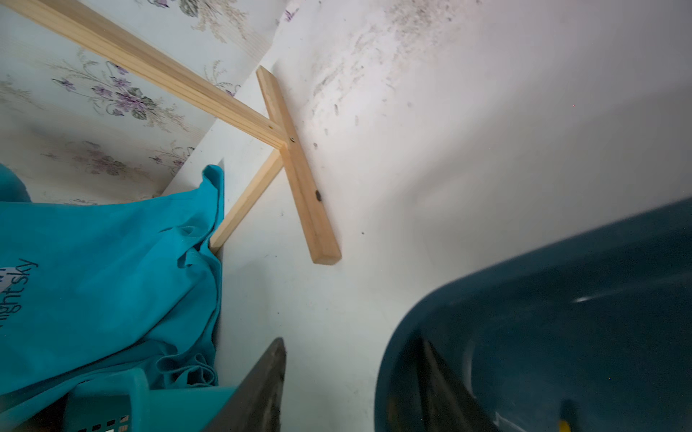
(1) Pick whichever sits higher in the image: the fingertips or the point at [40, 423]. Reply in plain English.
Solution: The fingertips are higher in the image.
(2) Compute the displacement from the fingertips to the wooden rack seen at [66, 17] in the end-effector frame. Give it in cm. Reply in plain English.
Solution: Travel 15.5 cm to the left, 11.8 cm up and 9.8 cm forward.
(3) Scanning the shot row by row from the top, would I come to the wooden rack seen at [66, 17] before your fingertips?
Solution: Yes.
